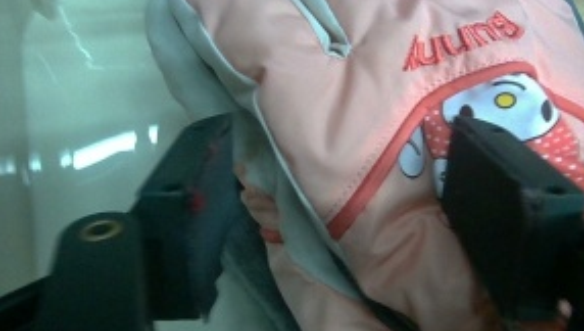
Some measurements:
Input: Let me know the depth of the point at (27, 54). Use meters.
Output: 0.171m
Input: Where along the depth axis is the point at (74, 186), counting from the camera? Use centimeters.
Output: 16.3cm
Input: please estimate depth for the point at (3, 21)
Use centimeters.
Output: 15.4cm
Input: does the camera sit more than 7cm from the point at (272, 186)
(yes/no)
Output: Yes
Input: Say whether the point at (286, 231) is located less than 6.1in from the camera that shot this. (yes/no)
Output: Yes
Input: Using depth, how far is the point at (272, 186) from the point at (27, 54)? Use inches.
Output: 5.1in
